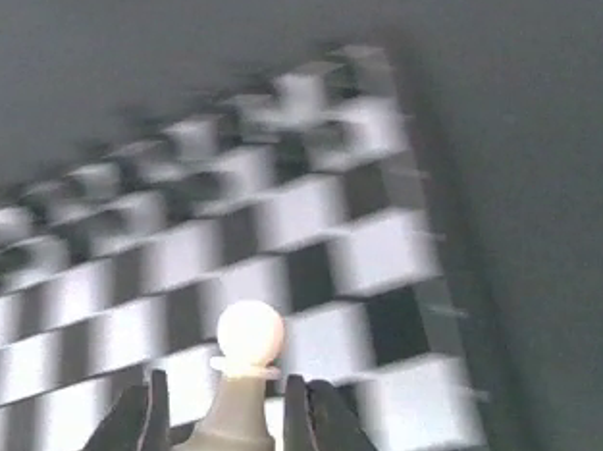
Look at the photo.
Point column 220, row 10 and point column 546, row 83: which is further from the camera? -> point column 220, row 10
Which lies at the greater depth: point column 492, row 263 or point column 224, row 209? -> point column 224, row 209
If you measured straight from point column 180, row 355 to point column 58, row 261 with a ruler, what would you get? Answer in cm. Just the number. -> 10.6
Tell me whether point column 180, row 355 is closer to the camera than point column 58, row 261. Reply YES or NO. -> YES
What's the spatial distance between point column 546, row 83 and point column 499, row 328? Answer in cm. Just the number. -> 11.1
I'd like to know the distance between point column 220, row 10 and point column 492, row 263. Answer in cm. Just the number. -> 24.4
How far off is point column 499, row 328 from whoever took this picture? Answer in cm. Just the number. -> 29.7
